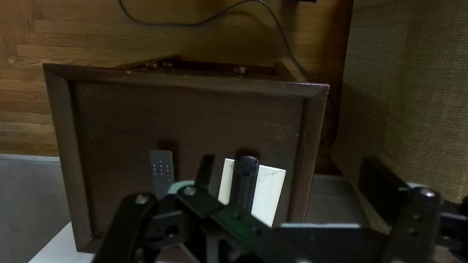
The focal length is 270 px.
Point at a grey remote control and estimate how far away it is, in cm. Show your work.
Location: (161, 164)
Edge pixels: (151, 174), (173, 172)
Span in pixels = √((173 - 151)² + (174 - 172)²) = 22 px
True span ≈ 4.6 cm
Distance from the camera = focal length × true span / span in pixels = 270 × 4.6 / 22 = 56.5 cm
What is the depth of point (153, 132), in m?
0.54
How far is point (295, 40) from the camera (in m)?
1.13
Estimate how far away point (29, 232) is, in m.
1.59
